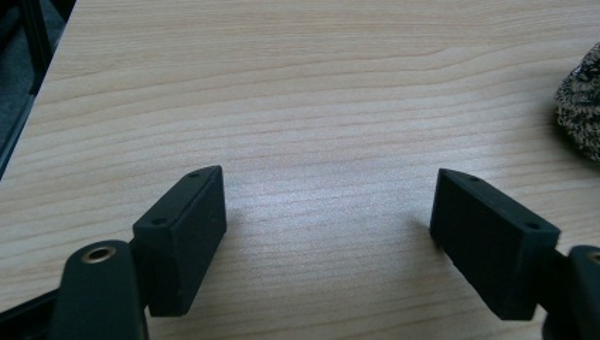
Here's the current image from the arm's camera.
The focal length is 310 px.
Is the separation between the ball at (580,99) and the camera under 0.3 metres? Yep
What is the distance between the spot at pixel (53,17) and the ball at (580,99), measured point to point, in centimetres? 149.2 centimetres
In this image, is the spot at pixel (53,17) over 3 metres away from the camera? Nope
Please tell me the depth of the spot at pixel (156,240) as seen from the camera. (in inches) 2.4 inches
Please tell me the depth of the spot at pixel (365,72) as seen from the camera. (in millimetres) 143 millimetres
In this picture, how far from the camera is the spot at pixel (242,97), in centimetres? 13.6 centimetres
